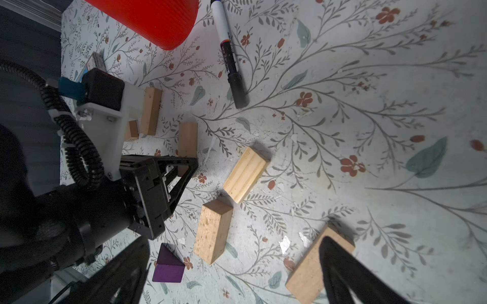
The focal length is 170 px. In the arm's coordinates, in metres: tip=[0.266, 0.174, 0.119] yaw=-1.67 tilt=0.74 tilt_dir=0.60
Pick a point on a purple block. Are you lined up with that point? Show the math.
Purple block: at (170, 267)
Going straight down, the gripper lands at: (283, 203)
Offset right in the picture: about -0.165 m
Offset up in the picture: about -0.103 m
Picture right, in the arm's axes = (cos(yaw), sin(yaw)) = (cos(-1.67), sin(-1.67)) = (-0.099, -0.995)
Picture up, in the arm's axes = (-sin(yaw), cos(yaw)) = (0.995, -0.099)
Move = offset right * picture right + offset up * picture up = -0.165 * (-0.099, -0.995) + (-0.103) * (0.995, -0.099) = (-0.086, 0.174) m
Target = tip + move = (0.266, 0.174) + (-0.086, 0.174) = (0.180, 0.348) m
Length of the move = sqrt((-0.086)^2 + 0.174^2) = 0.194 m
Lined up (within 0.02 m)? 0.194 >= 0.02, so no
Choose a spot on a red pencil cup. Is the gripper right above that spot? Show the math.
Red pencil cup: at (161, 20)
Going straight down, the gripper lands at: (283, 203)
Offset right in the picture: about -0.146 m
Offset up in the picture: about 0.223 m
Picture right, in the arm's axes = (cos(yaw), sin(yaw)) = (cos(-1.67), sin(-1.67)) = (-0.099, -0.995)
Picture up, in the arm's axes = (-sin(yaw), cos(yaw)) = (0.995, -0.099)
Move = offset right * picture right + offset up * picture up = -0.146 * (-0.099, -0.995) + 0.223 * (0.995, -0.099) = (0.236, 0.123) m
Target = tip + move = (0.266, 0.174) + (0.236, 0.123) = (0.502, 0.297) m
Length of the move = sqrt(0.236^2 + 0.123^2) = 0.266 m
Lined up (within 0.02 m)? 0.266 >= 0.02, so no
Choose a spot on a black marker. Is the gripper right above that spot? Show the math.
Black marker: at (230, 62)
Going straight down, the gripper lands at: (283, 203)
Offset right in the picture: about -0.055 m
Offset up in the picture: about 0.156 m
Picture right, in the arm's axes = (cos(yaw), sin(yaw)) = (cos(-1.67), sin(-1.67)) = (-0.099, -0.995)
Picture up, in the arm's axes = (-sin(yaw), cos(yaw)) = (0.995, -0.099)
Move = offset right * picture right + offset up * picture up = -0.055 * (-0.099, -0.995) + 0.156 * (0.995, -0.099) = (0.161, 0.039) m
Target = tip + move = (0.266, 0.174) + (0.161, 0.039) = (0.427, 0.213) m
Length of the move = sqrt(0.161^2 + 0.039^2) = 0.166 m
Lined up (within 0.02 m)? 0.166 >= 0.02, so no
